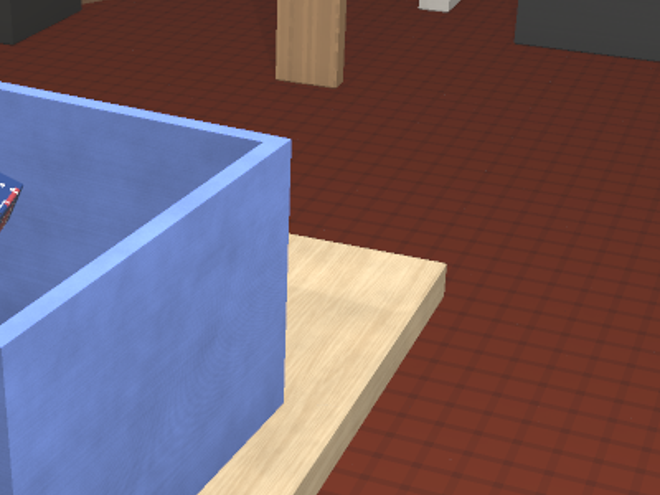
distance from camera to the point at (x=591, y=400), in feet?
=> approx. 7 ft
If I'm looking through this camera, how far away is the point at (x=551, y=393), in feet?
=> approx. 7 ft
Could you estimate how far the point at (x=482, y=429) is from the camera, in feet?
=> approx. 7 ft
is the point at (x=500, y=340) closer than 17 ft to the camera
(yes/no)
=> yes
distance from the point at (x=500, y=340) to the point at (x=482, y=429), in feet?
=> approx. 1 ft
